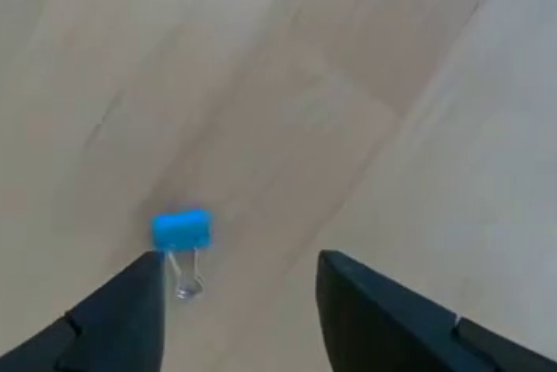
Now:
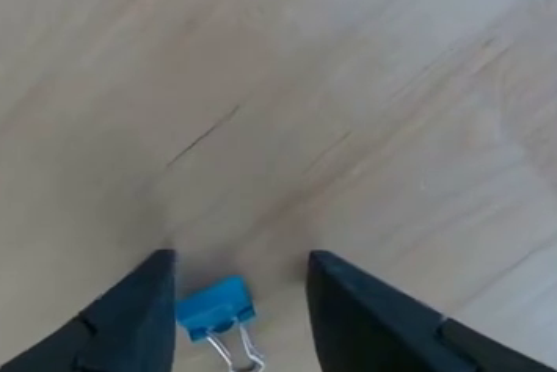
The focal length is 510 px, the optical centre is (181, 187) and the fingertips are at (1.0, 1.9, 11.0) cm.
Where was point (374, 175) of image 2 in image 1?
[234, 118]
